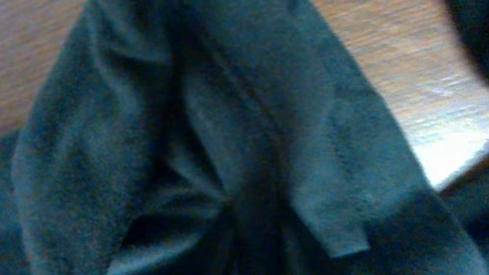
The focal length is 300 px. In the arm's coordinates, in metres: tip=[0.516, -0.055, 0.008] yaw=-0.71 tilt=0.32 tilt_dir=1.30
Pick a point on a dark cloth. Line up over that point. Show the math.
Dark cloth: at (214, 162)
Where the gripper would land: (257, 219)
Error right in the picture ≈ -0.014 m
Error up in the picture ≈ 0.017 m
Picture right, in the arm's axes = (cos(yaw), sin(yaw)) = (cos(-0.71), sin(-0.71)) = (0.758, -0.652)
Picture up, in the arm's axes = (-sin(yaw), cos(yaw)) = (0.652, 0.758)
Move = error right * picture right + error up * picture up = -0.014 * (0.758, -0.652) + 0.017 * (0.652, 0.758) = (0.000, 0.022) m
New position = tip + move = (0.516, -0.055) + (0.000, 0.022) = (0.516, -0.033) m
Length of the move = sqrt(0.000^2 + 0.022^2) = 0.022 m
Lined up to begin with (within 0.02 m)? 0.022 >= 0.02, so no
